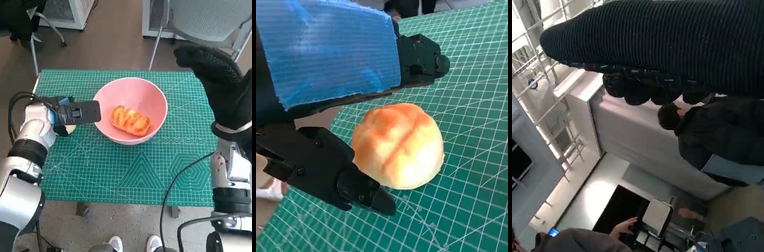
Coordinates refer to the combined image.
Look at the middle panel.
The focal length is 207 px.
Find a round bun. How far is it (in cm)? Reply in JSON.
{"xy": [399, 144], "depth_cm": 14.7}
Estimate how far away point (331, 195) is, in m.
0.09
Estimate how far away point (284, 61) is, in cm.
5.2
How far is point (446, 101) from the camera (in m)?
0.21
